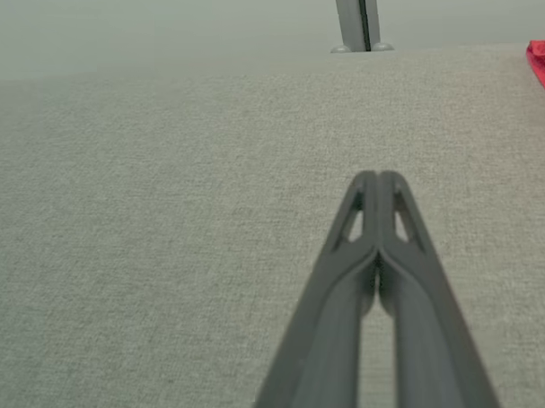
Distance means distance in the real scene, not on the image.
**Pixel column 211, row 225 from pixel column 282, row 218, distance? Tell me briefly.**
Straight line: 4.1 cm.

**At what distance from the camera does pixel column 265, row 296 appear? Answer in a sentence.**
The camera is 22.5 cm from pixel column 265, row 296.

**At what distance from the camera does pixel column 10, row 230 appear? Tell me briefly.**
Roughly 31.5 cm from the viewpoint.

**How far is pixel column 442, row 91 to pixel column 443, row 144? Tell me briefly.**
Somewhere around 7.6 cm.

